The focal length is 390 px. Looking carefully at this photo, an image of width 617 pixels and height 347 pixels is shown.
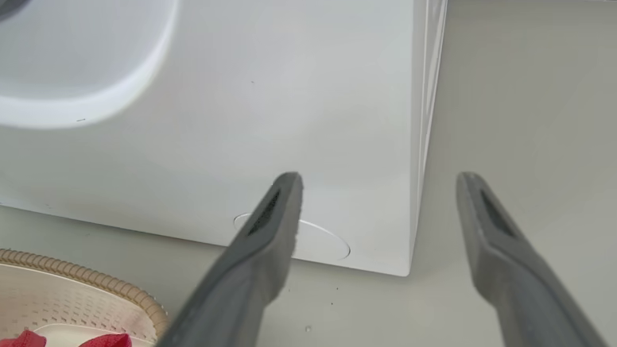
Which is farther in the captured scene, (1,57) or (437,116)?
(437,116)

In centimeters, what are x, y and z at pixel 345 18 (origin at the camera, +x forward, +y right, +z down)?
(16.2, 1.5, -6.5)

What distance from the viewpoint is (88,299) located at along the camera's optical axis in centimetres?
39.0

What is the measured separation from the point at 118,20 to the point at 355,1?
147mm

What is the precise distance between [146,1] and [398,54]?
13.5 centimetres

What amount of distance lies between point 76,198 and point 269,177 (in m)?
0.276

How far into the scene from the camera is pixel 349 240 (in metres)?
0.359

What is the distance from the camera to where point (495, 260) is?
0.079 m

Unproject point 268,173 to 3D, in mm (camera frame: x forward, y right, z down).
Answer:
(292, -28, 0)

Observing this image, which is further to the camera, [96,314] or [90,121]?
[96,314]

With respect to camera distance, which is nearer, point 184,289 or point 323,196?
point 323,196

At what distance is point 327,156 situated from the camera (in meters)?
0.251

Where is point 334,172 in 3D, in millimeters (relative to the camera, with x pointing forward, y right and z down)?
(265, 18, -1)

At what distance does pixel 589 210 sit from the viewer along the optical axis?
0.422 metres

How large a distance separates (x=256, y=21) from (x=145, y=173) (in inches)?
8.47

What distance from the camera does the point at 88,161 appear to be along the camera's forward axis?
36.0 centimetres

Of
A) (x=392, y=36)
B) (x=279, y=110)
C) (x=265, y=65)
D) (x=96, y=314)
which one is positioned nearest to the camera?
(x=392, y=36)

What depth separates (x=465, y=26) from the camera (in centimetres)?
66.1

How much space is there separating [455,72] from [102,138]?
0.501m

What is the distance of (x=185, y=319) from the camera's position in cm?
7.3

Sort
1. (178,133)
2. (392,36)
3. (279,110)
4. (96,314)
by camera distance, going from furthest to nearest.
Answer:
1. (96,314)
2. (178,133)
3. (279,110)
4. (392,36)

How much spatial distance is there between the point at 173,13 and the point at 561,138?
1.649 feet

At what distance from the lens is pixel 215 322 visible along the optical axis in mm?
72
